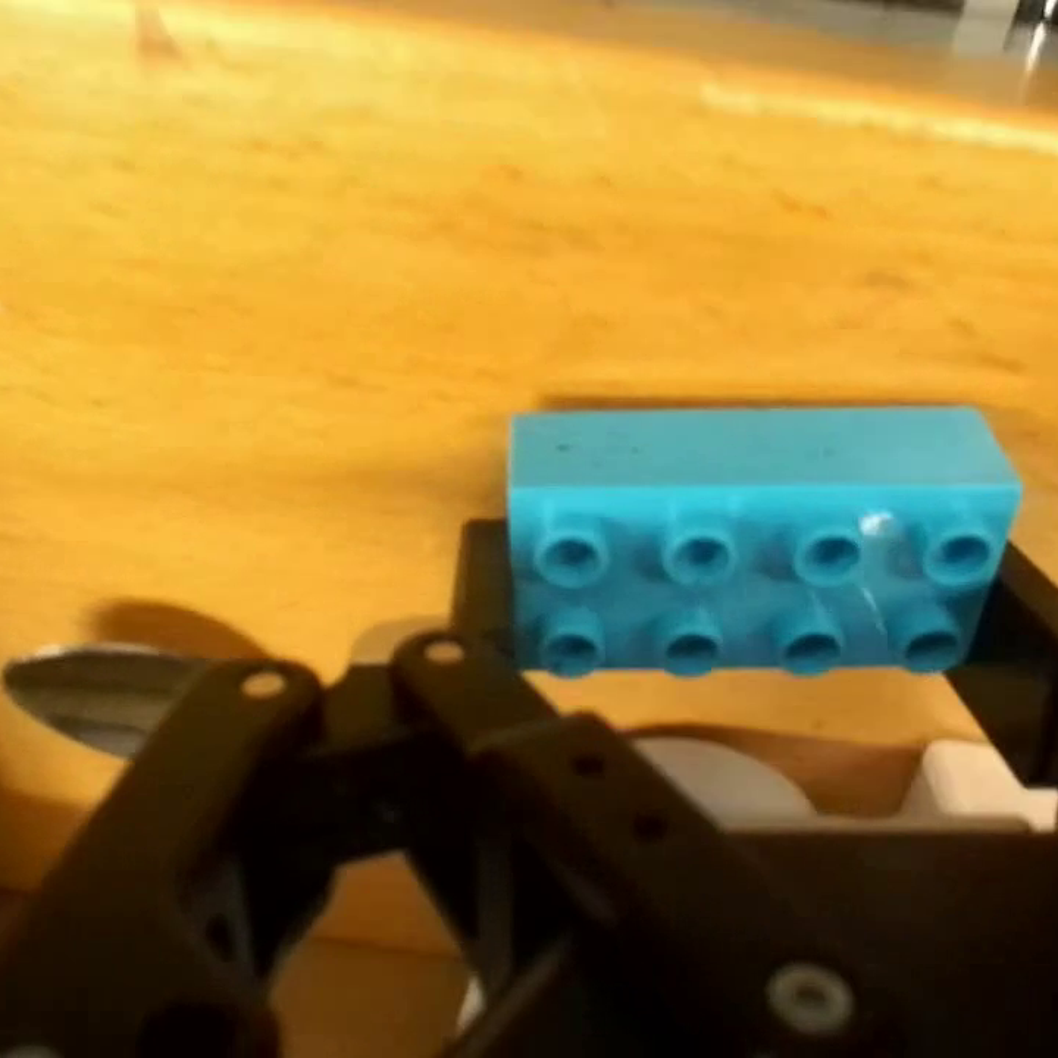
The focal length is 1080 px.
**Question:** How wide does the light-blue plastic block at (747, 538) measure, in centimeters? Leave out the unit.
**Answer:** 4

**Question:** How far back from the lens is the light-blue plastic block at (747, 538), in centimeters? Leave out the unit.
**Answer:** 14

